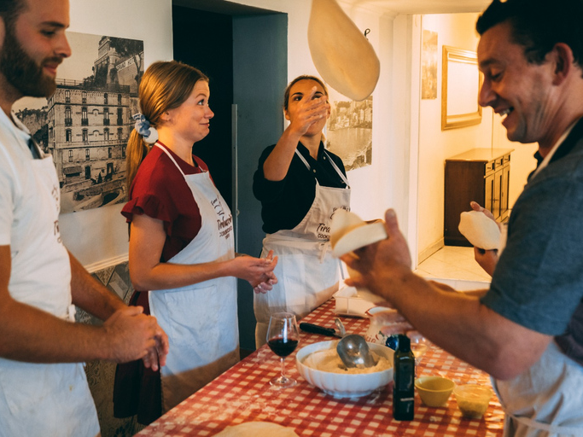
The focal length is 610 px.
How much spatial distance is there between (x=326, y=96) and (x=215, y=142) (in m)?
1.51

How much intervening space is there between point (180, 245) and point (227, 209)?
0.30m

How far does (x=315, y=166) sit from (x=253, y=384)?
4.51ft

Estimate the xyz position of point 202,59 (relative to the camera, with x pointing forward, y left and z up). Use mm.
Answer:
(4123, 598, 1074)

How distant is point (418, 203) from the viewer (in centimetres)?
627

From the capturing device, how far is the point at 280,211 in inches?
108

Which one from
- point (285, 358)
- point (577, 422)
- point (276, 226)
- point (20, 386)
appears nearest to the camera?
point (577, 422)

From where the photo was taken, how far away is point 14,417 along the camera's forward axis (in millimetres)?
1328

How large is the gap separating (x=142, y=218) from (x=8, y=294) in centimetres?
87

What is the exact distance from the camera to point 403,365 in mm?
1456

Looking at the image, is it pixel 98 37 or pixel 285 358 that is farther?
pixel 98 37

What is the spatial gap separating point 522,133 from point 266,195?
1528 millimetres

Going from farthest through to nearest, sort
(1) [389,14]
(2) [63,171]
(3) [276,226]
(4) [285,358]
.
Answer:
(1) [389,14]
(3) [276,226]
(2) [63,171]
(4) [285,358]

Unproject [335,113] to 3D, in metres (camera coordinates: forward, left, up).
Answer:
(4.52, -0.33, 0.78)

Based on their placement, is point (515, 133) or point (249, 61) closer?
point (515, 133)

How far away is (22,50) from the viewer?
1.30 m

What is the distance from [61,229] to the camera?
2370 mm

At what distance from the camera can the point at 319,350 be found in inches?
71.3

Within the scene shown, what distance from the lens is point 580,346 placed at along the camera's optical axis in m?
1.09

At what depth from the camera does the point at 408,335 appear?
141 centimetres

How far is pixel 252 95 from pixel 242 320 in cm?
148

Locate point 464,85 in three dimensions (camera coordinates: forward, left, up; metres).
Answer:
(8.12, -2.32, 1.78)
